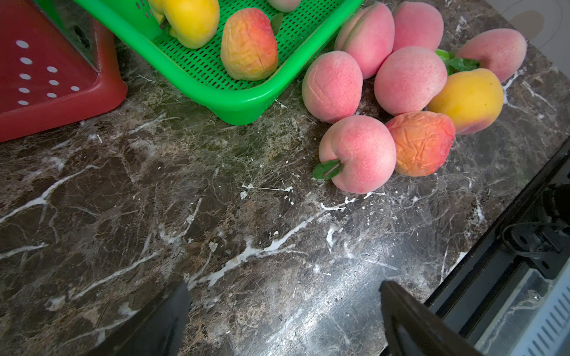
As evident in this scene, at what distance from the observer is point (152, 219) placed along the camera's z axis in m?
0.22

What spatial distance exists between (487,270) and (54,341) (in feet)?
1.57

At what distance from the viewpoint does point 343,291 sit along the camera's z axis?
0.23m

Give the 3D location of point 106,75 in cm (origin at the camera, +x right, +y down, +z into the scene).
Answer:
(-19.6, -10.5, 22.2)

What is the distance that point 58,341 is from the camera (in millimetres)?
186

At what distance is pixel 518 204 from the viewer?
0.28 m

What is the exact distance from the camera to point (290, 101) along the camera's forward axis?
0.29 metres

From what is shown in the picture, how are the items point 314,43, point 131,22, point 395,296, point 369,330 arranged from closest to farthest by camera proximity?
point 395,296
point 314,43
point 369,330
point 131,22

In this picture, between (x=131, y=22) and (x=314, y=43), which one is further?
(x=131, y=22)

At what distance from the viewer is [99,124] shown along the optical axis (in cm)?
24.6

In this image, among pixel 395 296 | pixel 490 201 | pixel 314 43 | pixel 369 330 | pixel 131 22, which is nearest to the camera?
pixel 395 296

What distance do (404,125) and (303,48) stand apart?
0.14m

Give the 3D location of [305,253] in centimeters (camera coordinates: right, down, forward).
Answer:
(2.6, 8.4, 23.3)

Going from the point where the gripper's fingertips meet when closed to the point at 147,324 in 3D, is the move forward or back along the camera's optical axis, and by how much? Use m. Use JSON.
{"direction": "back", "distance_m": 0.028}

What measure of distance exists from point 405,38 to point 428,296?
30.9cm

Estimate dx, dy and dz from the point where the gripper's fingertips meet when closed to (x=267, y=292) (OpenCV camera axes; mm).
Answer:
(-17, 67, 122)

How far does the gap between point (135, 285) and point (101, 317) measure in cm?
3.7

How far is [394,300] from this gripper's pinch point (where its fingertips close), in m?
0.05

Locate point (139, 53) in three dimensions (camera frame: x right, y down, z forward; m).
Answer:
(-0.120, -0.096, 0.167)

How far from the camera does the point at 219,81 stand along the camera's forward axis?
0.900 ft

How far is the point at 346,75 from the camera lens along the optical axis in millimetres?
224

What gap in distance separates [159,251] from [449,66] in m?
0.48

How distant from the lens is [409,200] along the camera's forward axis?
0.878 feet

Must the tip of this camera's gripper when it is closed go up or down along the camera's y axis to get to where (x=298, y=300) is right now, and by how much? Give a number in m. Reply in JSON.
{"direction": "down", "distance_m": 0.076}

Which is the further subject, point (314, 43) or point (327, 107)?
point (327, 107)

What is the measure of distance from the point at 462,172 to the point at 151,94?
447 mm

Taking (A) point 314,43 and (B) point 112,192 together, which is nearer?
(A) point 314,43
